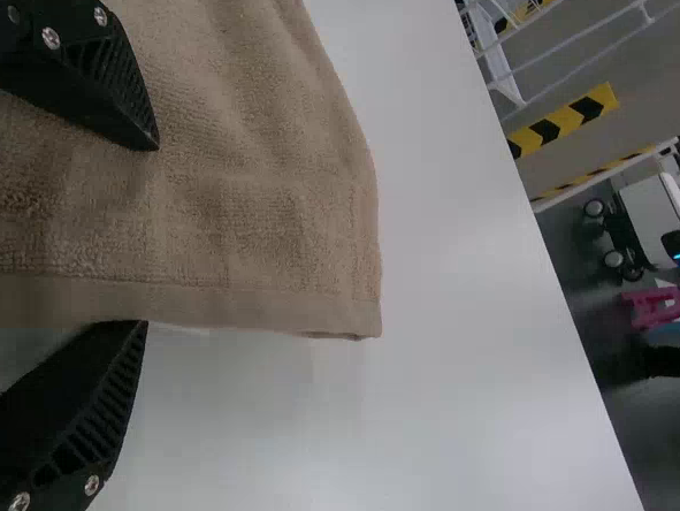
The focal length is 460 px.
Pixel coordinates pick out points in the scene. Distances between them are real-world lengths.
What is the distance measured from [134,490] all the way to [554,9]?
2.593 m

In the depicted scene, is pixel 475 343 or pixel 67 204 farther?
pixel 475 343

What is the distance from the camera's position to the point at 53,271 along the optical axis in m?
0.147

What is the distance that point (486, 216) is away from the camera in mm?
428

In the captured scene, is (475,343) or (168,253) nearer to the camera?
(168,253)

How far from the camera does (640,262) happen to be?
3994 millimetres

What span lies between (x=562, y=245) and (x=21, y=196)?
3.674 meters

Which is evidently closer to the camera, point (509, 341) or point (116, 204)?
point (116, 204)

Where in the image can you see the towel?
(237, 198)

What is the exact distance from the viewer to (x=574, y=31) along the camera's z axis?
2.064 metres

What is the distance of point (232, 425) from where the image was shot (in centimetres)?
18.0

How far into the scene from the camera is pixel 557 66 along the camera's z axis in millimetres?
2102

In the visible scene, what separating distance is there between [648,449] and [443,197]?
3632 mm

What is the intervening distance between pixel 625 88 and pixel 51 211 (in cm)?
228.5

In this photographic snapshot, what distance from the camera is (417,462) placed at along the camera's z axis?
0.245 meters

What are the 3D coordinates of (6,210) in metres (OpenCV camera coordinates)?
(-0.109, -0.015, 0.145)

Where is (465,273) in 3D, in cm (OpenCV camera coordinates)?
(9.9, 1.4, 36.0)

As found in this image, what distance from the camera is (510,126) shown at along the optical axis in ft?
7.291
